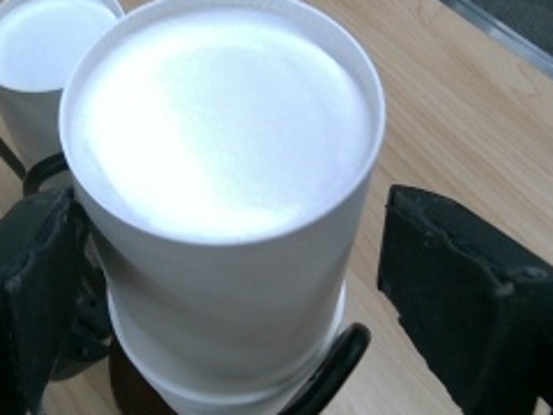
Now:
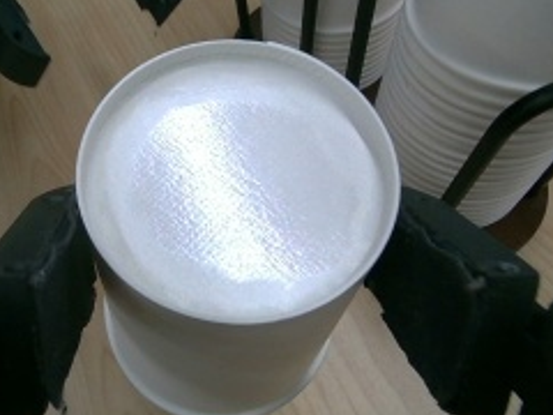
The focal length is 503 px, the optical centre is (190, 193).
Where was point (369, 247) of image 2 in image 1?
on the gripper
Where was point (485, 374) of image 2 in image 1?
on the gripper
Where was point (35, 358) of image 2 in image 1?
on the gripper
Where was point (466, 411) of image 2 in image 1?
on the gripper
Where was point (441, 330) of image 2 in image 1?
on the gripper
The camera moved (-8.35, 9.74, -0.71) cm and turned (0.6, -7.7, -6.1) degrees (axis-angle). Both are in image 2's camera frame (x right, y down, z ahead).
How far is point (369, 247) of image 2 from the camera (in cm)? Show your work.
In image 1: it moves with the camera, so can't triangulate
Depth by eye ~ 8.1 cm
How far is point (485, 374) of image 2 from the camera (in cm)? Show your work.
In image 1: it moves with the camera, so can't triangulate
Depth by eye ~ 7.2 cm
